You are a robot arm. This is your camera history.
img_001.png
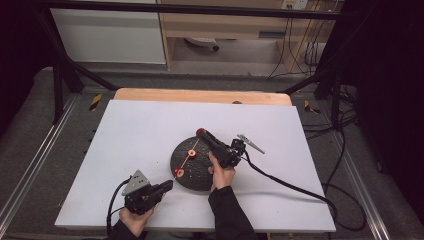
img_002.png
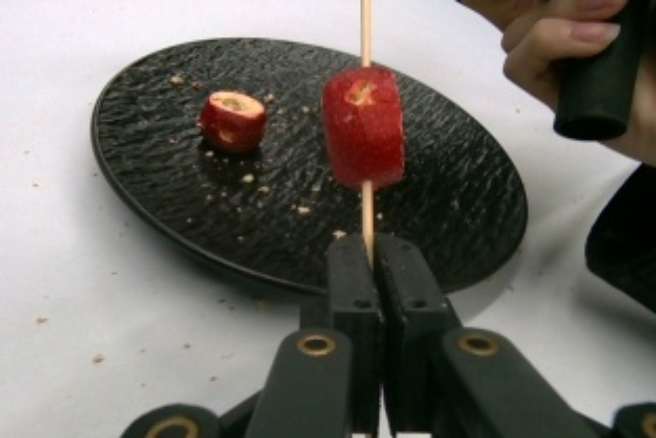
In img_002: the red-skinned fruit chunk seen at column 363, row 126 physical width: 1.7cm
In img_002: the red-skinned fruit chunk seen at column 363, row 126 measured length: 2.6cm
